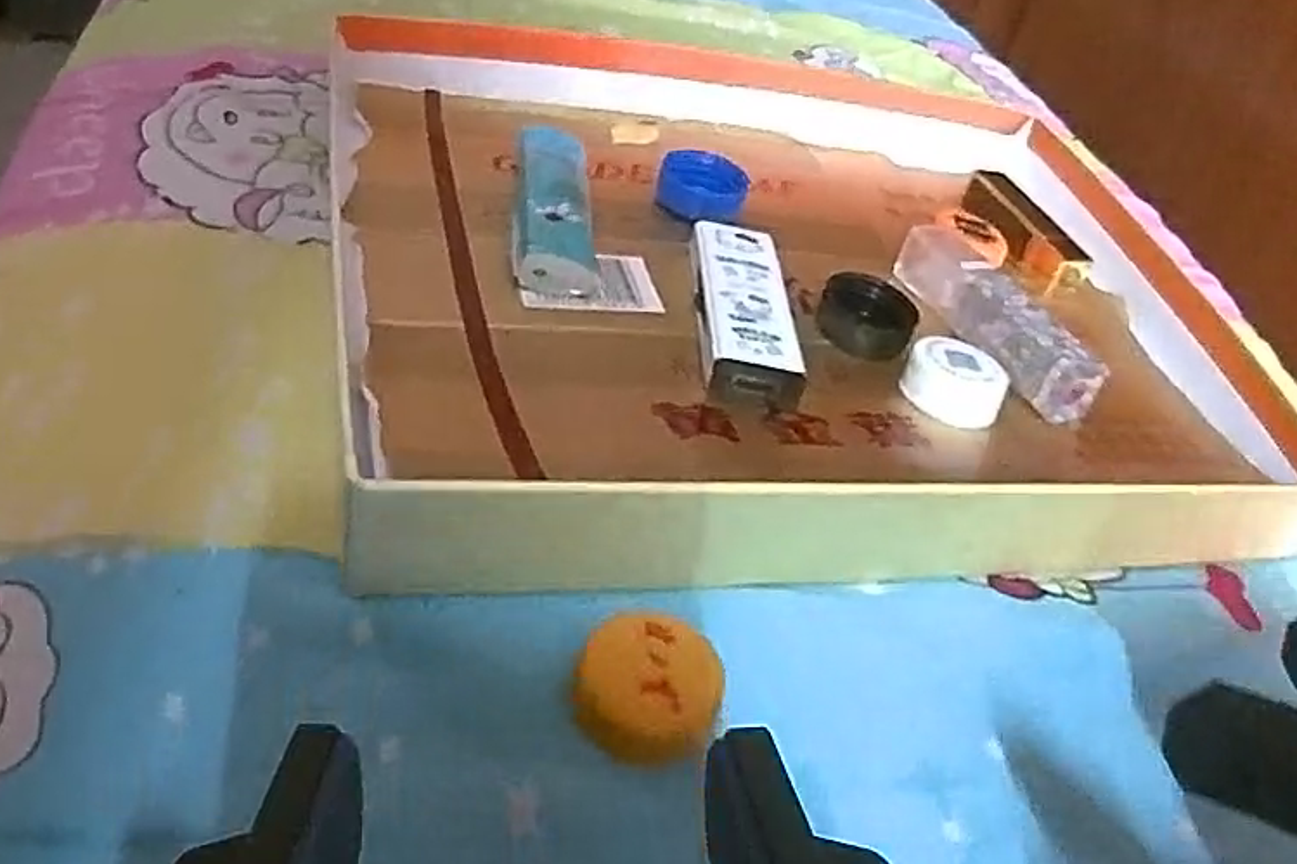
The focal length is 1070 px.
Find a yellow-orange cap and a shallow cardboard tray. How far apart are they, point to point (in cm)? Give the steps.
Yellow-orange cap: at (646, 684), depth ≈ 20.0 cm
Shallow cardboard tray: at (802, 525), depth ≈ 22.0 cm
Gap across the image ≈ 4.5 cm
Depth gap = 22.0 − 20.0 = 2.0 cm
Distance = √(gap across the image² + depth gap²) = √(4.5² + 2.0²) = 4.9 cm
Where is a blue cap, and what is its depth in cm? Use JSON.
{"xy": [698, 182], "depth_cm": 33.9}
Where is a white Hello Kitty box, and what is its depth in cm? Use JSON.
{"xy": [748, 326], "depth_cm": 27.6}
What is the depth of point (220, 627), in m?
0.20
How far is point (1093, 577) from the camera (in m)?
0.26
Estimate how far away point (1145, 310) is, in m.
0.35
